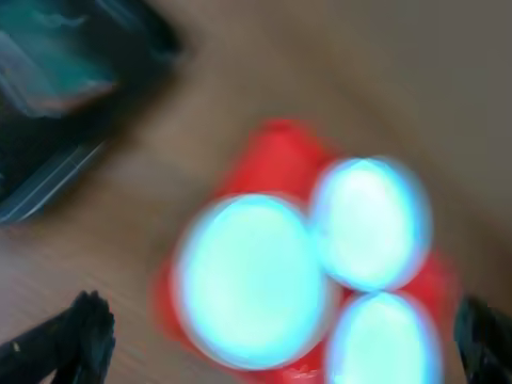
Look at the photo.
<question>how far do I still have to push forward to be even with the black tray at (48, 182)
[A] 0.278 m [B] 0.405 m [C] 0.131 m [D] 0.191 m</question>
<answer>[D] 0.191 m</answer>
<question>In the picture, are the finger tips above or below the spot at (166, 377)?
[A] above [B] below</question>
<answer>[A] above</answer>
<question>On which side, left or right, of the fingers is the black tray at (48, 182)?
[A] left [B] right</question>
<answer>[A] left</answer>
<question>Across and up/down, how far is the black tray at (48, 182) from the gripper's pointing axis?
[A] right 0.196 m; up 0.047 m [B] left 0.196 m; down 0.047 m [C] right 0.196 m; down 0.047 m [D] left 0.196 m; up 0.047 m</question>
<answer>[B] left 0.196 m; down 0.047 m</answer>
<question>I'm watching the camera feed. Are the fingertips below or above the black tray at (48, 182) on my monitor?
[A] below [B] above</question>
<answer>[A] below</answer>
